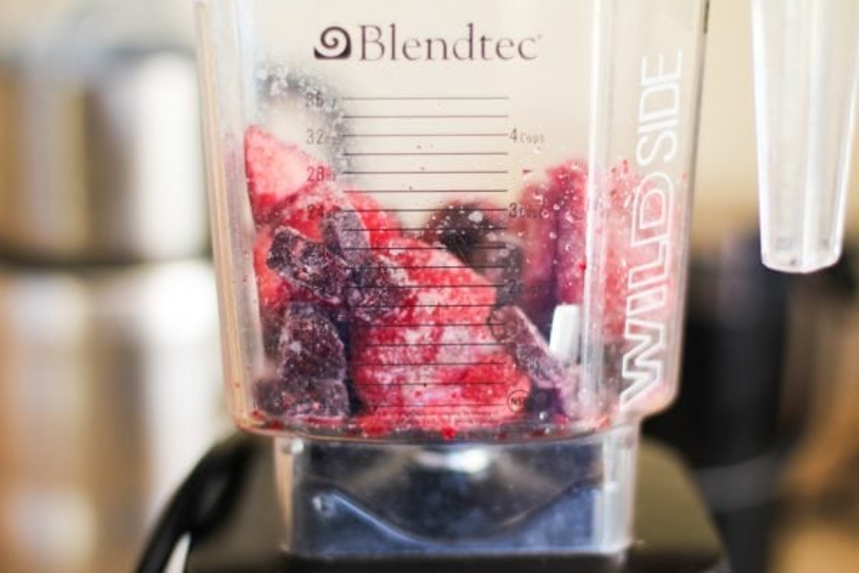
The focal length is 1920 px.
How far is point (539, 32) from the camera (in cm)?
48.7
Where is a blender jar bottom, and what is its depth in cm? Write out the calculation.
Position in the image: (455, 496)
Edge pixels: (281, 499), (630, 493)
Span in the image = sqrt((630 - 281)^2 + (499 - 493)^2) = 349 px
True span ≈ 9.7 cm
Distance from the camera = focal length * true span / span in the image = 1920 * 9.7 / 349 = 53.4 cm
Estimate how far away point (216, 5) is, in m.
0.495
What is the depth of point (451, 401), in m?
0.504
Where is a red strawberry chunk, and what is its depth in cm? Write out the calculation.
Position in the image: (434, 350)
Edge pixels: (424, 242), (440, 430)
Span in the image = sqrt((440 - 424)^2 + (430 - 242)^2) = 189 px
True span ≈ 4.9 cm
Distance from the camera = focal length * true span / span in the image = 1920 * 4.9 / 189 = 49.8 cm
